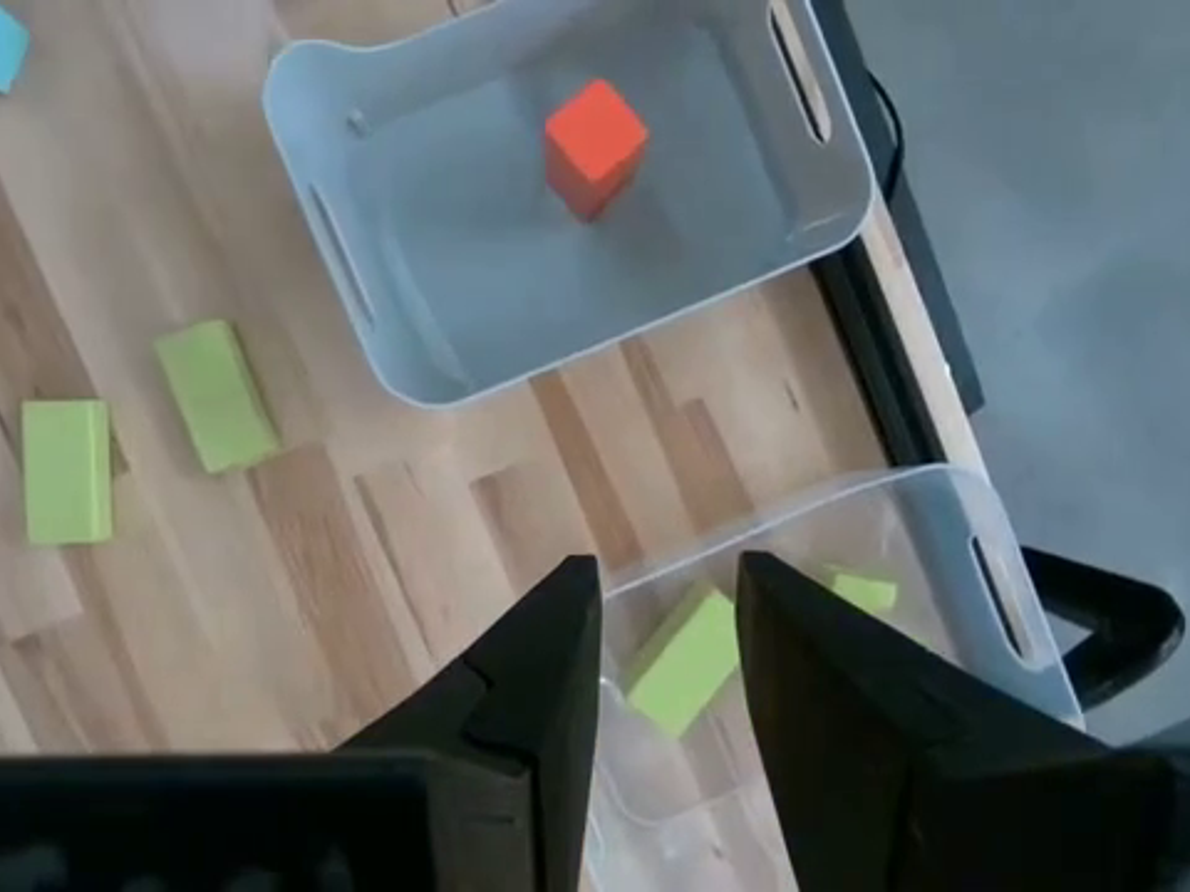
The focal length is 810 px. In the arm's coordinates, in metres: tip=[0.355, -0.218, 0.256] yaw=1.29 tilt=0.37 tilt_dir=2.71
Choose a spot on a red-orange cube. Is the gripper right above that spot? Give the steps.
Red-orange cube: pixel (598, 135)
Spot straight below the gripper: (591, 491)
Error right in the image ≈ -0.001 m
Error up in the image ≈ 0.139 m
Image right, in the arm's axes = (cos(yaw), sin(yaw)) = (cos(1.29), sin(1.29)) = (0.277, 0.961)
Image up, in the arm's axes = (-sin(yaw), cos(yaw)) = (-0.961, 0.277)
Move = error right · image right + error up · image up = -0.001 · (0.277, 0.961) + 0.139 · (-0.961, 0.277) = (-0.134, 0.038) m
Target = tip + move = (0.355, -0.218) + (-0.134, 0.038) = (0.221, -0.180) m
Distance to move = √((-0.134)² + 0.038²) = 0.139 m
Lined up (within 0.02 m)? 0.139 ≥ 0.02, so no
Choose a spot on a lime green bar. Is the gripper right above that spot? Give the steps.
Lime green bar: pixel (687, 660)
Spot straight below the gripper: (591, 491)
Error right in the image ≈ 0.041 m
Error up in the image ≈ -0.073 m
Image right, in the arm's axes = (cos(yaw), sin(yaw)) = (cos(1.29), sin(1.29)) = (0.277, 0.961)
Image up, in the arm's axes = (-sin(yaw), cos(yaw)) = (-0.961, 0.277)
Move = error right · image right + error up · image up = 0.041 · (0.277, 0.961) + (-0.073) · (-0.961, 0.277) = (0.082, 0.019) m
Target = tip + move = (0.355, -0.218) + (0.082, 0.019) = (0.437, -0.199) m
Distance to move = √(0.082² + 0.019²) = 0.084 m
Lined up (within 0.02 m)? 0.084 ≥ 0.02, so no
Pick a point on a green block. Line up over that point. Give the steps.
Green block: pixel (202, 358)
Spot straight below the gripper: (591, 491)
Error right in the image ≈ -0.171 m
Error up in the image ≈ 0.059 m
Image right, in the arm's axes = (cos(yaw), sin(yaw)) = (cos(1.29), sin(1.29)) = (0.277, 0.961)
Image up, in the arm's axes = (-sin(yaw), cos(yaw)) = (-0.961, 0.277)
Move = error right · image right + error up · image up = -0.171 · (0.277, 0.961) + 0.059 · (-0.961, 0.277) = (-0.104, -0.148) m
Target = tip + move = (0.355, -0.218) + (-0.104, -0.148) = (0.251, -0.366) m
Distance to move = √((-0.104)² + (-0.148)²) = 0.181 m
Already lined up (within 0.02 m)? 0.181 ≥ 0.02, so no
